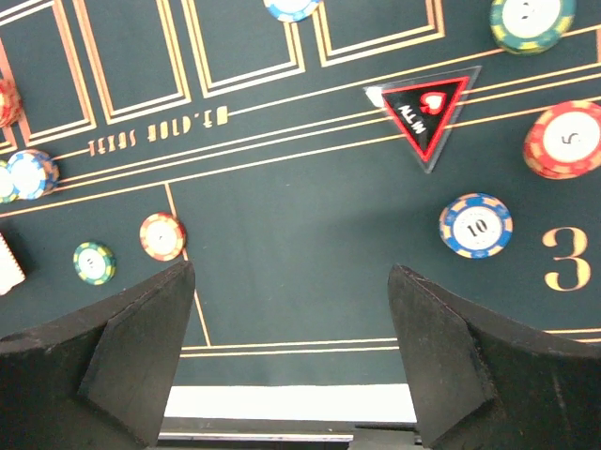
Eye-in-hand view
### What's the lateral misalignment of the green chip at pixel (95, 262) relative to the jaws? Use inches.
Roughly 7 in to the left for the green chip at pixel (95, 262).

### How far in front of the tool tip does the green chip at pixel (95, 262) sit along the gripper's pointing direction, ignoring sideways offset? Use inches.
4 in or so.

